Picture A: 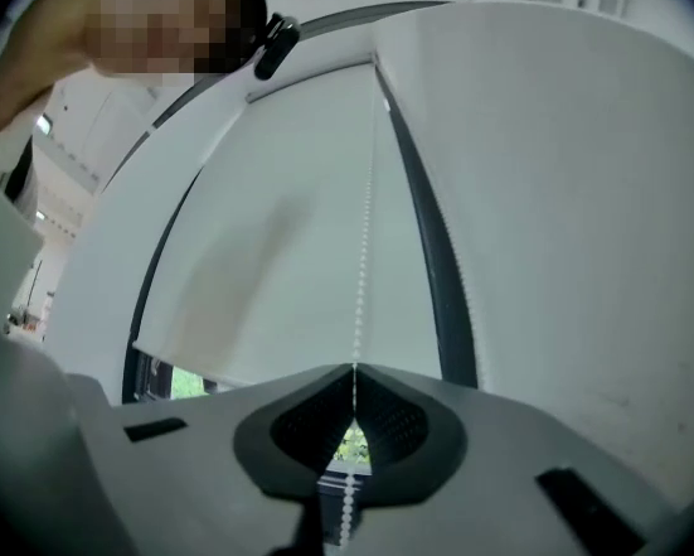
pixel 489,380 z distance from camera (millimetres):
152
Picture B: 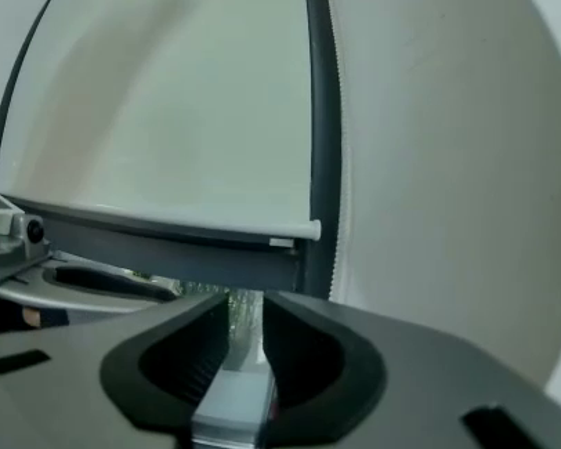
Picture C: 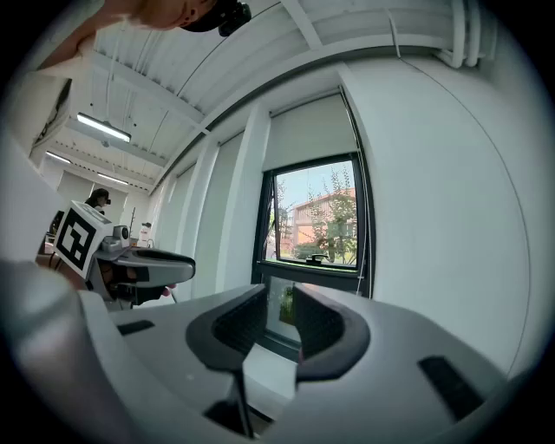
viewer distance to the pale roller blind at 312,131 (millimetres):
877
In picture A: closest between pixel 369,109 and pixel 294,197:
pixel 294,197
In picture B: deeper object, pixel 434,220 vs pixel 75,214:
pixel 75,214
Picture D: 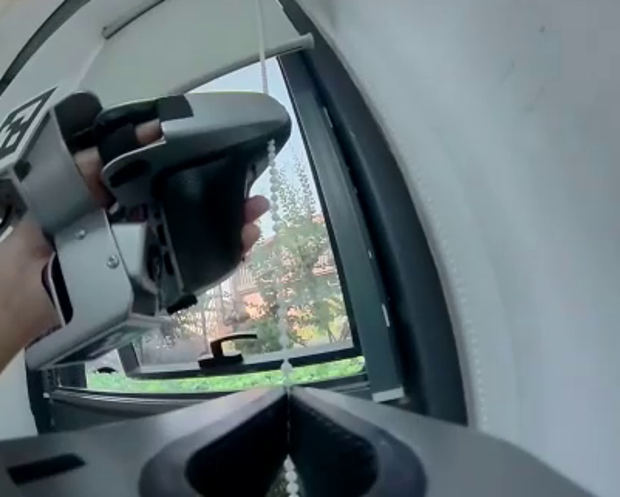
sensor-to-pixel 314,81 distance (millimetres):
346
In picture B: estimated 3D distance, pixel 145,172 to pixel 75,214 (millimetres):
180
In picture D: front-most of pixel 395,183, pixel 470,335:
pixel 470,335
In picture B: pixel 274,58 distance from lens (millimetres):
230
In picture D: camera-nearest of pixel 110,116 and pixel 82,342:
pixel 82,342
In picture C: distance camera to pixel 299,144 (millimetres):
911
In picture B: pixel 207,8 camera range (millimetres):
216
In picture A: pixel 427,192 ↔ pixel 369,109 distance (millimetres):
351
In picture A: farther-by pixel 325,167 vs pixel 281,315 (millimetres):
84
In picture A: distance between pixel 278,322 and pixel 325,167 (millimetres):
299
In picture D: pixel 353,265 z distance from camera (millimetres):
251
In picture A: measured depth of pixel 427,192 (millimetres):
261
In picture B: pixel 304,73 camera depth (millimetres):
233
